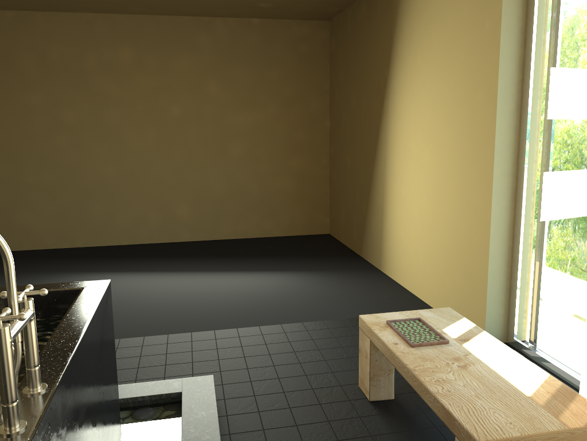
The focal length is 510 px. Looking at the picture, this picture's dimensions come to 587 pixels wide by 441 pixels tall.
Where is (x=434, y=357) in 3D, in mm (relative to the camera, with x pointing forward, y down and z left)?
(2149, 611, -595)

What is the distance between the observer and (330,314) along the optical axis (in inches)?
149

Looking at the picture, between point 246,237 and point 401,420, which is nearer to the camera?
point 401,420

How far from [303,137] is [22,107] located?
10.7 feet

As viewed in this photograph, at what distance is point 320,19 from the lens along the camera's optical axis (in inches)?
243

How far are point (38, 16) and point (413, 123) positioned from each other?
4295 mm

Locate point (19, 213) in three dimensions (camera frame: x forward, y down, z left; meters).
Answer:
(5.85, 0.01, 3.16)

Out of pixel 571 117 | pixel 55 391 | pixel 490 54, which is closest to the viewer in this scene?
pixel 55 391

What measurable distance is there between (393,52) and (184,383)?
3.22 m

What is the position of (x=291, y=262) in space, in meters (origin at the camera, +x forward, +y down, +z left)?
(5.27, 0.51, 0.02)

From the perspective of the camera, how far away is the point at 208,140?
6163mm

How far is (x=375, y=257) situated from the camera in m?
5.05

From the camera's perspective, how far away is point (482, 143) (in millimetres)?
3133

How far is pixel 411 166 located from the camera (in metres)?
4.15

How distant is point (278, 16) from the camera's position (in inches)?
234

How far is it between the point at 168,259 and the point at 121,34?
2.62 metres

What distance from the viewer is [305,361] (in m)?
3.01

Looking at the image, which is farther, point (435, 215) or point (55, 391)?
point (435, 215)

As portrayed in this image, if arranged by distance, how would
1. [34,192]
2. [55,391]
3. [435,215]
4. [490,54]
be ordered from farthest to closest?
[34,192] → [435,215] → [490,54] → [55,391]

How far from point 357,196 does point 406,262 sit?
1325mm

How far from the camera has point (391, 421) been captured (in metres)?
2.39

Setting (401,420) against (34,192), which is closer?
(401,420)

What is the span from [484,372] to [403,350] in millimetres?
346
